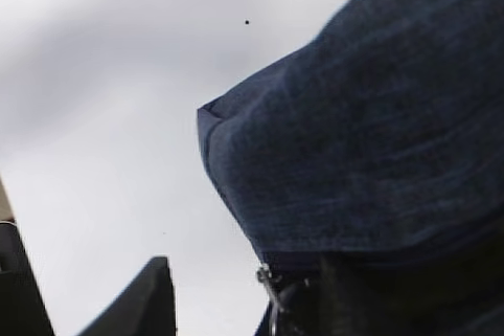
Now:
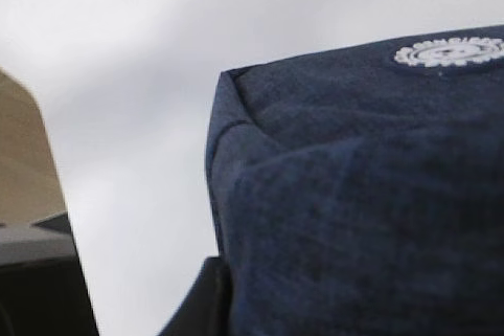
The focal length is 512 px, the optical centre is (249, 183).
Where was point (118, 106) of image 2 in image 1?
[53, 73]
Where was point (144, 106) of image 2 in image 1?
[82, 71]
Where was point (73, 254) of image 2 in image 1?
out of view
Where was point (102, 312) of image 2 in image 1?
[51, 287]
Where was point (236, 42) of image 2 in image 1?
[176, 3]
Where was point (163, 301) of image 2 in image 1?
[118, 269]
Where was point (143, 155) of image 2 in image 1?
[84, 121]
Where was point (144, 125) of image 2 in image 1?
[83, 90]
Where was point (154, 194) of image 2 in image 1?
[99, 160]
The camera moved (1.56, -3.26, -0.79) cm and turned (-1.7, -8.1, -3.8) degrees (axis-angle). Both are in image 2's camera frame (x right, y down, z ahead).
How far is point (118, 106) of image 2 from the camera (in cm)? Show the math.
Same point in image 1: (53, 73)
Lens distortion: small
Corrected for the turn = (53, 73) rotated by (1.7, 8.1, 3.8) degrees = (139, 52)
Shift in y = 52 - 106 = -54 px
Pixels from centre = 52 - 183 = -131 px
Depth = (focal length · move down - pixels from centre · move ahead) / shift = (512 · (-3.26) - (-131) · (-0.79)) / (-54) = (-1669.12 - 103.49) / (-54) = -1772.61 / (-54) = 32.8 cm
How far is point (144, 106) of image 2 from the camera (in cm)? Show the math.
Same point in image 1: (82, 71)
Lens distortion: small
Corrected for the turn = (82, 71) rotated by (1.7, 8.1, 3.8) degrees = (166, 51)
Shift in y = 51 - 106 = -55 px
Pixels from centre = 51 - 183 = -132 px
Depth = (focal length · move down - pixels from centre · move ahead) / shift = (512 · (-3.26) - (-132) · (-0.79)) / (-55) = (-1669.12 - 104.28) / (-55) = -1773.4 / (-55) = 32.2 cm
